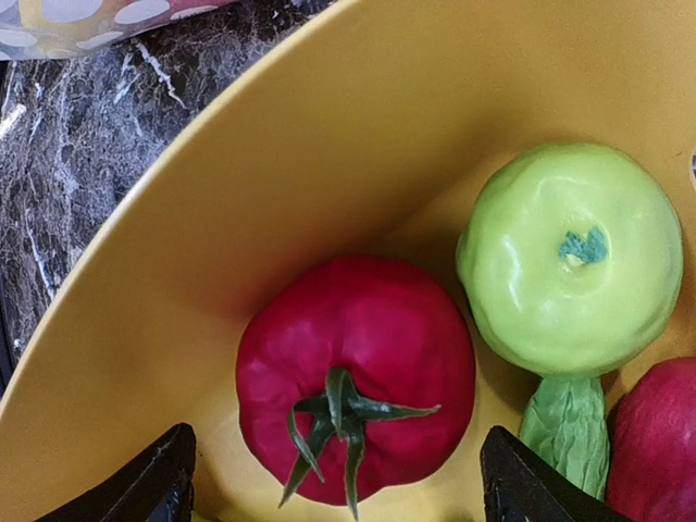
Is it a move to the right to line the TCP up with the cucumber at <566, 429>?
yes
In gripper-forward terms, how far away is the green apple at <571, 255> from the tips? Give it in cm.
roughly 0.9 centimetres
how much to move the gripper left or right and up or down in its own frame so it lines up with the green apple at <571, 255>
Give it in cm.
right 5.6 centimetres, then up 5.5 centimetres
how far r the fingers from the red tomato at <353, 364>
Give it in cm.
roughly 2.7 centimetres
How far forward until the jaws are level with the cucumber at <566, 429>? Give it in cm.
roughly 0.6 centimetres
